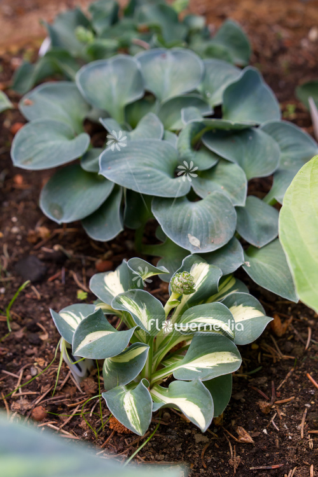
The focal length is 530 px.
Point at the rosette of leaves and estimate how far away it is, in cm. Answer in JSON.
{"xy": [169, 157], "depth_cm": 41.5}
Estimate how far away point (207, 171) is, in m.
0.44
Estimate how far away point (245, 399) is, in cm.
37.2
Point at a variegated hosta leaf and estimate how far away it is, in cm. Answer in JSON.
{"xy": [208, 359], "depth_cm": 34.5}
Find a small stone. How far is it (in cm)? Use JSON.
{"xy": [30, 269], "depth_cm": 45.0}
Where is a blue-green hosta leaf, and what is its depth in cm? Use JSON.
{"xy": [145, 168], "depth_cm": 39.7}
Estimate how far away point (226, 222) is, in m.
0.40
